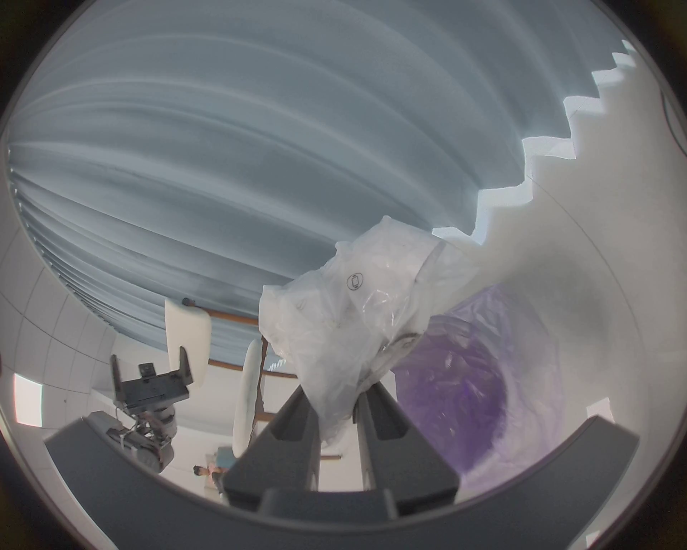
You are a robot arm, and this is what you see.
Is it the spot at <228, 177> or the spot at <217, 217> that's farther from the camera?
The spot at <217, 217>
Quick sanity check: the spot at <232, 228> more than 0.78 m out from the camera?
No
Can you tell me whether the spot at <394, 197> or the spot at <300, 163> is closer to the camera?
The spot at <300, 163>
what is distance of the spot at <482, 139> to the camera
0.269 m
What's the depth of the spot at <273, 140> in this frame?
0.336 m
